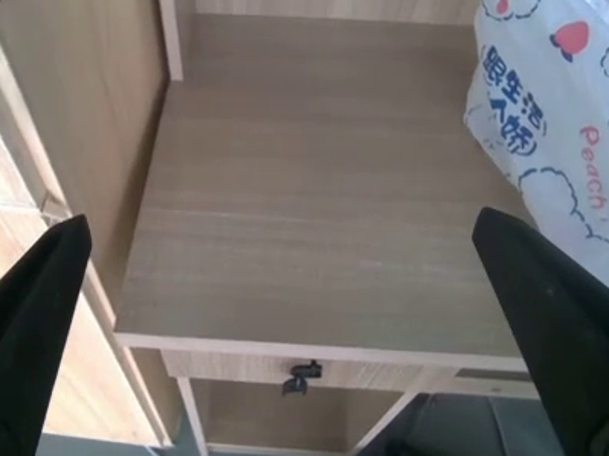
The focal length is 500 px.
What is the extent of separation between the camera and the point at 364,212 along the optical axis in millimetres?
491

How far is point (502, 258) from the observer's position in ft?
0.410

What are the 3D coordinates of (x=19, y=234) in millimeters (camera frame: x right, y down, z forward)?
(-207, 4, 343)

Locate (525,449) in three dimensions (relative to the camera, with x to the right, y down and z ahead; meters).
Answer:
(0.431, 0.439, 1.061)

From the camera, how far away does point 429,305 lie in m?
0.440

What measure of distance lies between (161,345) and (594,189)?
348 mm

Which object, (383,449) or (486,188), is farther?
(383,449)

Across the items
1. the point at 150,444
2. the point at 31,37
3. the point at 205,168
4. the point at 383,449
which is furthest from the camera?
the point at 383,449

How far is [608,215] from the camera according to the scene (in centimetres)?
40.1

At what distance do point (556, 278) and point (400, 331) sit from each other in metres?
0.322

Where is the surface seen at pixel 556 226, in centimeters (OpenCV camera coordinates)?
(19.8, 0.0, 44.1)

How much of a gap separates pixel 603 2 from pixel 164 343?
47.1 centimetres

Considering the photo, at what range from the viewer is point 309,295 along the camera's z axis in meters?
0.429

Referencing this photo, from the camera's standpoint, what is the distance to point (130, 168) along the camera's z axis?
49.0 cm

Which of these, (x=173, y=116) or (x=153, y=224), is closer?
(x=153, y=224)

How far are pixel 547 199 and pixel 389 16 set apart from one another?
1.145 ft

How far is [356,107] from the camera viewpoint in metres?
0.580

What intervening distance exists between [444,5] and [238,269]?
0.454 m

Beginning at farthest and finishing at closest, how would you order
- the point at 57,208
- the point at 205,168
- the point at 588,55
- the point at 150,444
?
the point at 150,444
the point at 205,168
the point at 588,55
the point at 57,208

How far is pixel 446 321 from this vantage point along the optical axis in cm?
43.2

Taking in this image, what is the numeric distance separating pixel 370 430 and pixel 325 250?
1.310ft

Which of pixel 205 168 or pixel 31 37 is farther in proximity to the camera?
pixel 205 168

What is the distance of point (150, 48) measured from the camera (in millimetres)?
511
